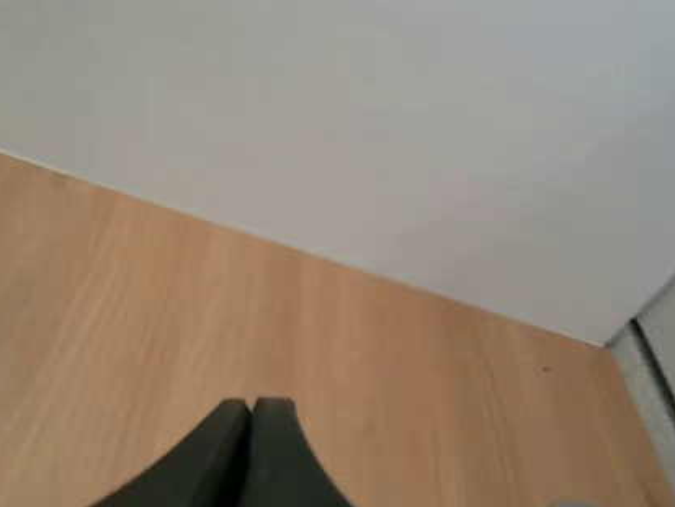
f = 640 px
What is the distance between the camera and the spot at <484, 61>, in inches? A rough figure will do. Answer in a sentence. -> From where the picture was taken, the spot at <484, 61> is about 18in away.
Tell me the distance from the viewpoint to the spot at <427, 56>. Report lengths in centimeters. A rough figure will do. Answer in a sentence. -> The spot at <427, 56> has a depth from the camera of 45cm.
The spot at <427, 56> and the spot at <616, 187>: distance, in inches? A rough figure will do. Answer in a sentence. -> The Euclidean distance from the spot at <427, 56> to the spot at <616, 187> measures 8in.
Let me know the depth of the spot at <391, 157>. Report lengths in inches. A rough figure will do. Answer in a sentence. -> Seen from the camera, the spot at <391, 157> lies at a depth of 20in.
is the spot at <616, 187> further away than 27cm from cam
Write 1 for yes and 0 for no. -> 1
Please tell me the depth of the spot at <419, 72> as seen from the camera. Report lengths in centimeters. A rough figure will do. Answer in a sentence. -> Relative to the camera, the spot at <419, 72> sits at a depth of 46cm.
